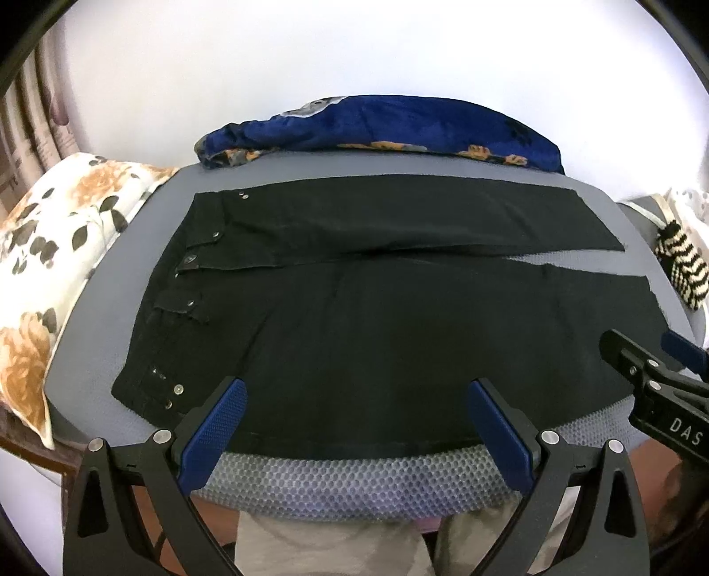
Please report the distance between the lens and the blue patterned blanket at pixel x=376, y=128.
435 millimetres

How far away from the viewer does point x=297, y=480 sit?
164 millimetres

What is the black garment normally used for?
Wearing

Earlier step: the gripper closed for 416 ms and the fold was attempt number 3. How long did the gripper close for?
The gripper closed for 416 ms.

Check whether the distance from the camera to point x=487, y=323 is below 100 millimetres.
no

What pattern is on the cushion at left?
Floral

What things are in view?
Black pants, blue cloth, floral cushion, grey padded surface, curtain, gripper, person's legs

